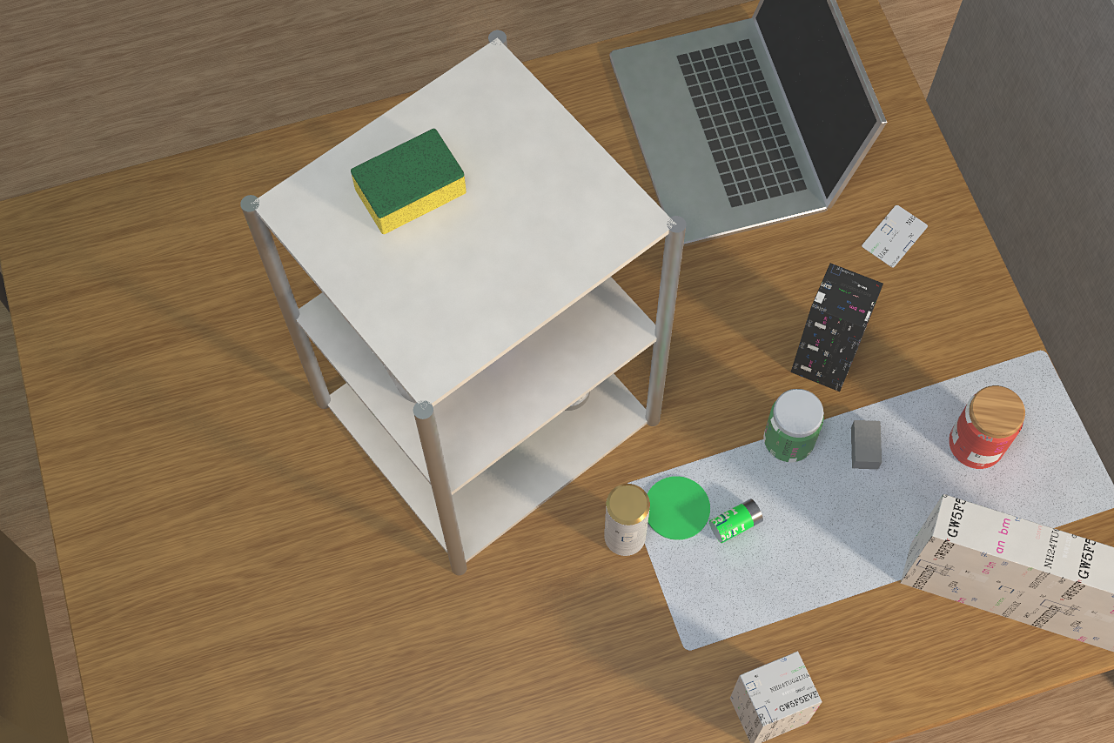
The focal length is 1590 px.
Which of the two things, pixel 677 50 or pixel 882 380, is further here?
pixel 677 50

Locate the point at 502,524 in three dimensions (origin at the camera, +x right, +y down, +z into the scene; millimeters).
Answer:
(-70, 196, 2037)

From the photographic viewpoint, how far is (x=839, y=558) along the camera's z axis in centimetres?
202.3

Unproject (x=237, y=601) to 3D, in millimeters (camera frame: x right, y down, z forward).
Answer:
(-405, 291, 2008)

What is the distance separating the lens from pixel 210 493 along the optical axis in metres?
2.067

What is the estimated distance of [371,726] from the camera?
194.4 centimetres

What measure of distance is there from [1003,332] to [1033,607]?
0.406 meters

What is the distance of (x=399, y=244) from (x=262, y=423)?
582 millimetres

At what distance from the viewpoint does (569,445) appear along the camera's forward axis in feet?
6.823

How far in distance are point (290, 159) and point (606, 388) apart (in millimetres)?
575

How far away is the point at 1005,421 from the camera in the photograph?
196.7cm

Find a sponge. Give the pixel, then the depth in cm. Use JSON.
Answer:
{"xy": [408, 181], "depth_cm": 159.3}

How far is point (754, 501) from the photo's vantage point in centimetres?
202.2

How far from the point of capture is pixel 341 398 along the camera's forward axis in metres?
2.110

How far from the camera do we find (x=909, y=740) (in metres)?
2.652

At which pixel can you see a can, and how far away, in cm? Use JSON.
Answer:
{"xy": [627, 519], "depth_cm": 190.6}

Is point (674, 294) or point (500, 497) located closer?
point (674, 294)

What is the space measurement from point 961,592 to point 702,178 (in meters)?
0.677

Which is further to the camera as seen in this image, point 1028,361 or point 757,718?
point 1028,361
